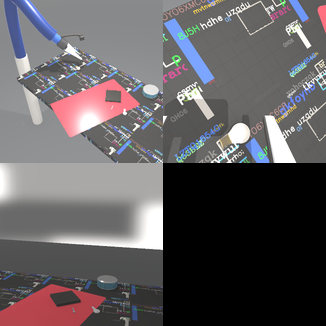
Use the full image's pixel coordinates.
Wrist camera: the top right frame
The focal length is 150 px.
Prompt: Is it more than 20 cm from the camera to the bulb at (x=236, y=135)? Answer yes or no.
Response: no

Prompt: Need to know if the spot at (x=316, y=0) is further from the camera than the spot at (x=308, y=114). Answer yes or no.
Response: yes

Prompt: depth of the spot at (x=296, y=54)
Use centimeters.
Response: 23.3 cm

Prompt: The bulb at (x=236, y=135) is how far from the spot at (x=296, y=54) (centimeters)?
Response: 15.4 cm

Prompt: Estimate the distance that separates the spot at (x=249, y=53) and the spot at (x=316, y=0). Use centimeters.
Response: 16.1 cm

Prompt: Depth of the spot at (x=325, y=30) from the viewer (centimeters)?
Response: 25.7 cm

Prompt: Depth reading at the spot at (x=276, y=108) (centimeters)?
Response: 21.1 cm

